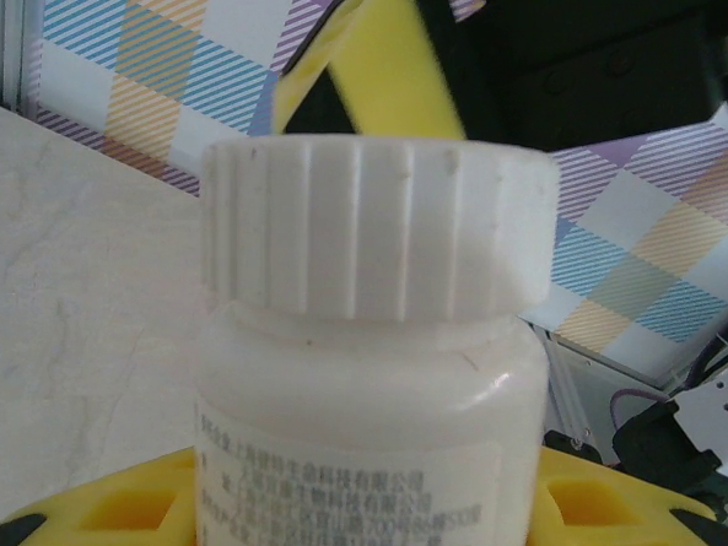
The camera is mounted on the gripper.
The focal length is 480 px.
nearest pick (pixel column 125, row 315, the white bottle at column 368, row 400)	white bottle at column 368, row 400
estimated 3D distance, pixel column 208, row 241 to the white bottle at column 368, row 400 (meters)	0.03
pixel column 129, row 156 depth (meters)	0.65
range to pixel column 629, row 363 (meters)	0.76
